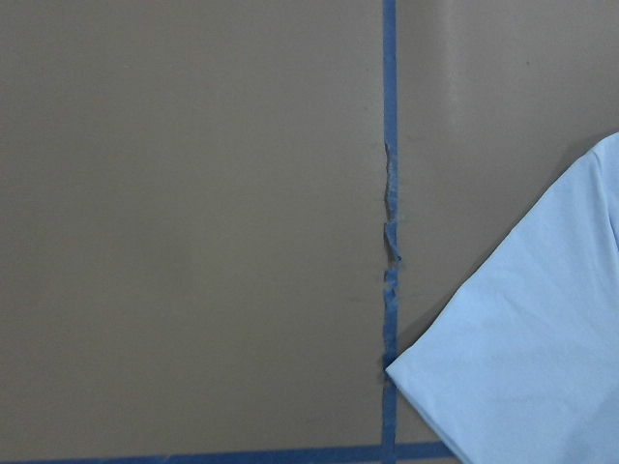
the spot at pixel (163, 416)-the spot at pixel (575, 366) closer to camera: spot at pixel (163, 416)
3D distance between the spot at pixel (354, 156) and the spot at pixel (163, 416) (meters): 0.204
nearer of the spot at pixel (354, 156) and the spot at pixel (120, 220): spot at pixel (120, 220)
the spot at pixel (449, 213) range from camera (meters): 0.323
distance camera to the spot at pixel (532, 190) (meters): 0.343
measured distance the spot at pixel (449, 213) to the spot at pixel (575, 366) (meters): 0.144
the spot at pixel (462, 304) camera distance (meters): 0.311
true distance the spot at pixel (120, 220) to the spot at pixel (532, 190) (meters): 0.294
